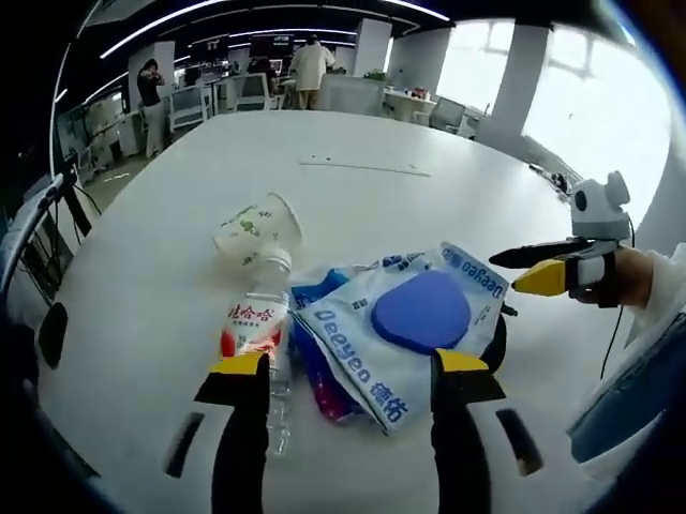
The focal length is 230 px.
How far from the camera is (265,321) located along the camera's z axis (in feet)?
0.457

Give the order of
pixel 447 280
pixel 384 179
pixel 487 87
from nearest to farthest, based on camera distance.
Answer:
pixel 447 280 < pixel 384 179 < pixel 487 87

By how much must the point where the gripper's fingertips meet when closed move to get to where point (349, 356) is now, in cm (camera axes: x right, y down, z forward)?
(0.2, 1.3, 0.8)

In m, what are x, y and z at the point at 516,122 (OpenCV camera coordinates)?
(2.007, -1.600, 1.825)

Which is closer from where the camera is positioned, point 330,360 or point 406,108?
point 330,360

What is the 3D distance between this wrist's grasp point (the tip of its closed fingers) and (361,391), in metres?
0.032

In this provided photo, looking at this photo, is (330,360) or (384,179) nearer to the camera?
(330,360)

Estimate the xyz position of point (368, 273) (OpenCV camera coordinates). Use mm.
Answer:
(16, 17, 203)

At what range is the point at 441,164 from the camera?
55.7cm

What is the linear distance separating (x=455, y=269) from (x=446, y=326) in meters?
0.092

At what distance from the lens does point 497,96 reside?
195.3 centimetres

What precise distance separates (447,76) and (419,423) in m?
4.748

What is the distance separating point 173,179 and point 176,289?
0.309 m

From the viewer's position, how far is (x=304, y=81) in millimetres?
1962

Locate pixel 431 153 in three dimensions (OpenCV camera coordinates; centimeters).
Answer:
(24.8, -30.9, 61.2)

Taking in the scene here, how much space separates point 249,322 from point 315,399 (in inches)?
3.28

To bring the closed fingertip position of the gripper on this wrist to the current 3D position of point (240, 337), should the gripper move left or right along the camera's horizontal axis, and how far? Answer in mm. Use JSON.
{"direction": "left", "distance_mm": 69}

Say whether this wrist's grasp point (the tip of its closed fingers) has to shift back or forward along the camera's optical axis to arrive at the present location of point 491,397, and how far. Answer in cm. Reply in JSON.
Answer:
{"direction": "back", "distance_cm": 6.4}

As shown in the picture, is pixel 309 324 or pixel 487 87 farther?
pixel 487 87

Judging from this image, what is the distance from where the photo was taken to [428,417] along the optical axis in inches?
5.90

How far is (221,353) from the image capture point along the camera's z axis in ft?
0.401

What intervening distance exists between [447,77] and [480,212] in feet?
14.197

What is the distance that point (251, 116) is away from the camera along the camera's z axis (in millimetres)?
728

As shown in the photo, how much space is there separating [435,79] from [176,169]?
15.922ft

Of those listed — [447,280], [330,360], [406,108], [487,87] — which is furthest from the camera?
[406,108]

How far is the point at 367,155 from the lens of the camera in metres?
0.503

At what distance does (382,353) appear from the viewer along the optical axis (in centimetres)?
14.5
